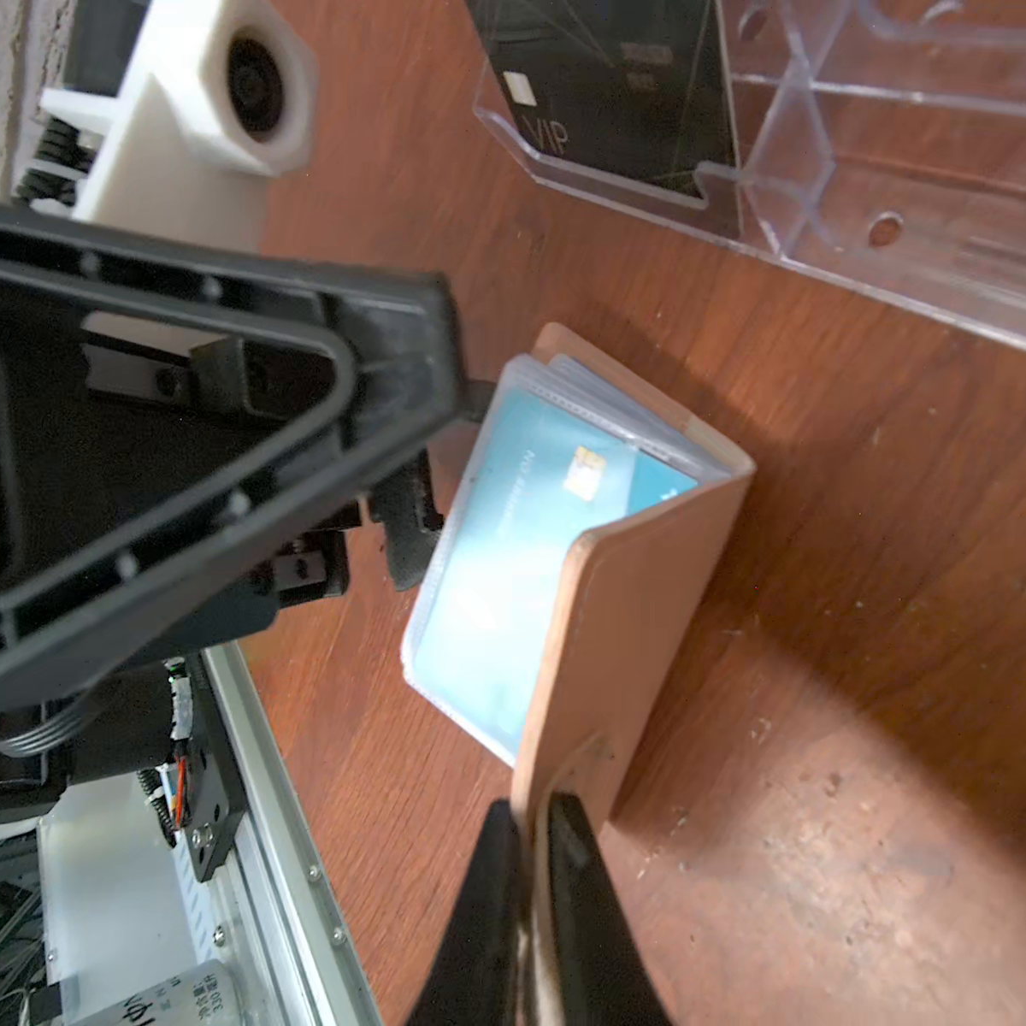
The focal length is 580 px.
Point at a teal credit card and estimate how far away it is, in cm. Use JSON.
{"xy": [563, 479], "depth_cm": 14.2}
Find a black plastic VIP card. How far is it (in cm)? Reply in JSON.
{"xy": [609, 73], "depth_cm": 13.7}
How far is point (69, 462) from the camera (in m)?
0.083
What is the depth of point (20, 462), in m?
0.077
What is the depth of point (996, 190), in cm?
11.0
